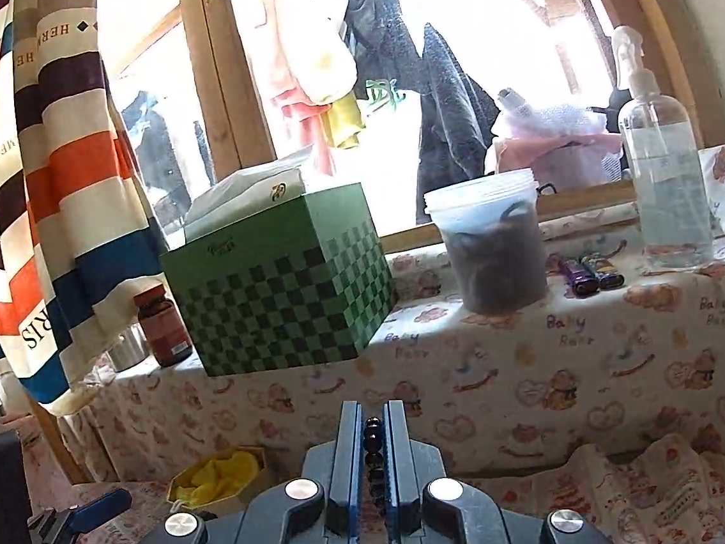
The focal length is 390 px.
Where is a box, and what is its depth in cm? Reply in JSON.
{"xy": [291, 284], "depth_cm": 30.1}
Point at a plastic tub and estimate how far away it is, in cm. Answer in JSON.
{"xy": [486, 218], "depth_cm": 28.1}
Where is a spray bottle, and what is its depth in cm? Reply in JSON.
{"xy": [656, 128], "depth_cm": 23.7}
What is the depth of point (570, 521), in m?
0.062
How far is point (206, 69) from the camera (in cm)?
46.4
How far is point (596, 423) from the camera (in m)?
0.283
